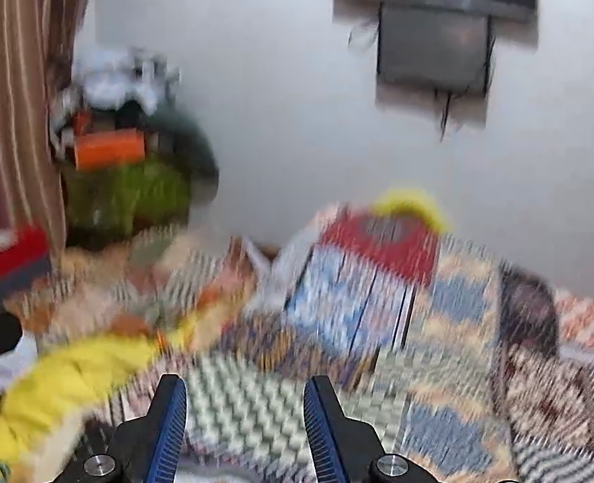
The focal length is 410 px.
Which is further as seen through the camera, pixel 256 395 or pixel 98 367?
pixel 98 367

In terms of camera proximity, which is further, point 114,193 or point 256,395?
point 114,193

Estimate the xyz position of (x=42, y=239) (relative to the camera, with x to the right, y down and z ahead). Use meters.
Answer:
(-0.781, -0.023, 1.095)

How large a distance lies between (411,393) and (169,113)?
145.3 cm

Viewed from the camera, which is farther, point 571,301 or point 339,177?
point 339,177

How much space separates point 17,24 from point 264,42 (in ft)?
3.687

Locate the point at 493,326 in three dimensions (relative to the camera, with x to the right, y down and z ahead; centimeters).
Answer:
(36.6, 14.5, 68.3)

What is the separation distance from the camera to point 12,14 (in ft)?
4.278

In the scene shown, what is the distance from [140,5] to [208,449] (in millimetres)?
2020

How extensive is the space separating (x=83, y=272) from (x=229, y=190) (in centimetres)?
97.4

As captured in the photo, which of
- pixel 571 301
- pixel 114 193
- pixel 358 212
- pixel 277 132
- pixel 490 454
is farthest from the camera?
pixel 277 132

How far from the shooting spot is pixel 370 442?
8.7 centimetres

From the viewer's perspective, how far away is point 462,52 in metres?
1.197

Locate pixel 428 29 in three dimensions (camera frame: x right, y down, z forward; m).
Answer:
(0.465, -0.723, 1.216)

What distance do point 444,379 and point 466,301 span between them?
0.776 feet

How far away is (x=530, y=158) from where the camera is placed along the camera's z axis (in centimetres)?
128.1

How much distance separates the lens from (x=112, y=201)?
1540 mm

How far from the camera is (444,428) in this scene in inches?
16.82

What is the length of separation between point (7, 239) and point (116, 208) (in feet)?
1.829

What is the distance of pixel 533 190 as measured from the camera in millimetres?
1315

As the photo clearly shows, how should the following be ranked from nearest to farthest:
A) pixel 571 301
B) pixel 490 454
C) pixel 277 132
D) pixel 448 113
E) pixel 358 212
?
pixel 490 454
pixel 571 301
pixel 358 212
pixel 448 113
pixel 277 132

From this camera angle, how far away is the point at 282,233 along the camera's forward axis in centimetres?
182.6

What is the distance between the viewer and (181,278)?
42.44 inches
